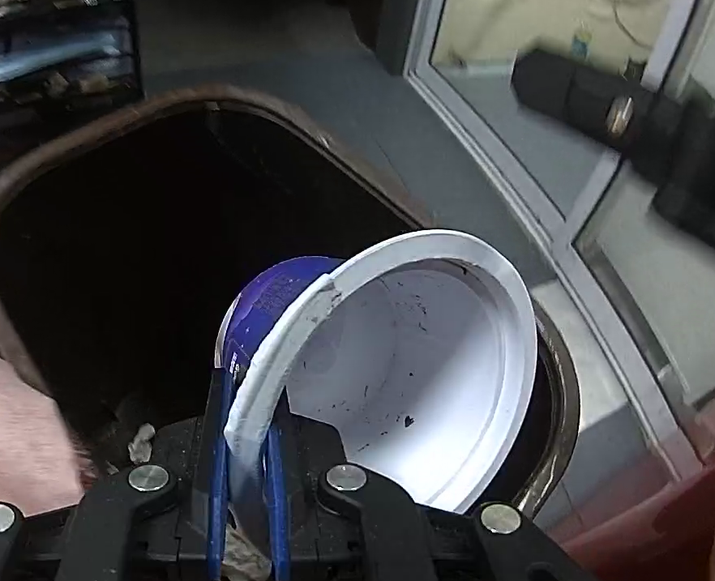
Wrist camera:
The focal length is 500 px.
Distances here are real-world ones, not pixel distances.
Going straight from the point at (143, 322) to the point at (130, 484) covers 35 cm.
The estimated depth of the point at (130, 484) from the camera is 7 cm.
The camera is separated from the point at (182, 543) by 7 cm.
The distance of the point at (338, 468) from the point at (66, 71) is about 72 cm.
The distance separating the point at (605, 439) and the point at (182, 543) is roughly 108 cm.
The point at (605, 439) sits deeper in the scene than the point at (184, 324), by 50 cm.
